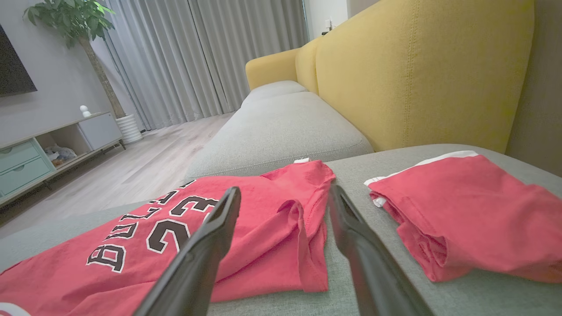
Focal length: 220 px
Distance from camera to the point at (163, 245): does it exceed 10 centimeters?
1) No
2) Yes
2
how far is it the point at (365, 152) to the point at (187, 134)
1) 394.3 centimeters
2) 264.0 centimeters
2
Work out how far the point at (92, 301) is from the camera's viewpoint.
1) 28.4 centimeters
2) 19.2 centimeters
2
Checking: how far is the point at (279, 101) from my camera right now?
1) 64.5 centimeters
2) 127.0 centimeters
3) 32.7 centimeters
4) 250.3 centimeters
2
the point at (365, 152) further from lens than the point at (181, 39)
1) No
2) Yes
1
